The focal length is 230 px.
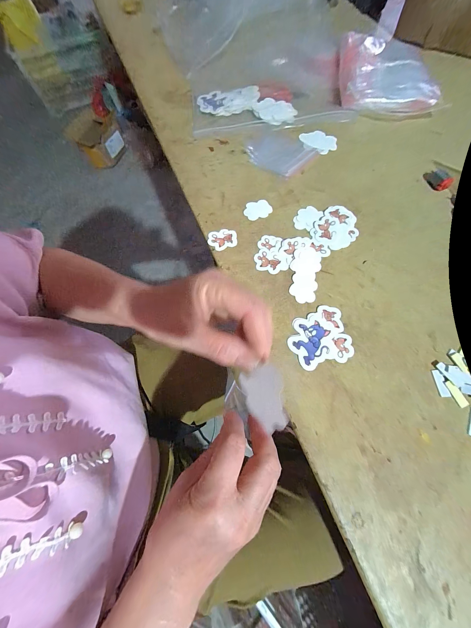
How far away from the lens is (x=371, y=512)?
0.697 ft

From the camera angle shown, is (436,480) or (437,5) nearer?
(436,480)

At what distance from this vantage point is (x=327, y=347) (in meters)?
0.265

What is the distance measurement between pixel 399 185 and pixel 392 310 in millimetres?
218

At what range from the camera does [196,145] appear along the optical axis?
1.292 feet

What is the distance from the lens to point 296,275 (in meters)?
0.301

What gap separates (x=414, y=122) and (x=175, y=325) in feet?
1.755

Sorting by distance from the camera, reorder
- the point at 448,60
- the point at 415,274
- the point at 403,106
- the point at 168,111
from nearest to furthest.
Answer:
the point at 415,274, the point at 403,106, the point at 168,111, the point at 448,60

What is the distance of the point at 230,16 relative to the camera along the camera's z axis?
1.430 ft

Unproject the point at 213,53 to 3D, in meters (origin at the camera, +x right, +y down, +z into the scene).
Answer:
(-0.044, -0.520, 0.451)

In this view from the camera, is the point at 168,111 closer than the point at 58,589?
No

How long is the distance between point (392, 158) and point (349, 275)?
0.243m

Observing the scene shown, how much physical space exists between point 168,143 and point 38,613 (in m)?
0.567

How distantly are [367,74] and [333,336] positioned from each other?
47.4cm

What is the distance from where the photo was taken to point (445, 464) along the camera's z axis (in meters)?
0.222

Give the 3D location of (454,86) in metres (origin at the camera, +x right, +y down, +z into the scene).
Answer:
(0.502, -0.522, 0.519)

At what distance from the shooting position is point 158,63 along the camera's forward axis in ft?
1.633

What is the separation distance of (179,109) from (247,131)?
0.497ft

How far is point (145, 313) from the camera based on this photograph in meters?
0.184

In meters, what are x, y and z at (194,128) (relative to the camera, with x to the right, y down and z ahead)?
(-0.073, -0.331, 0.404)

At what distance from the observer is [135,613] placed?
0.525ft

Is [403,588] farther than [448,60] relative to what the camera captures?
No

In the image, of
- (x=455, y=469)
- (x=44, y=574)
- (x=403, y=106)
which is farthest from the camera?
(x=403, y=106)
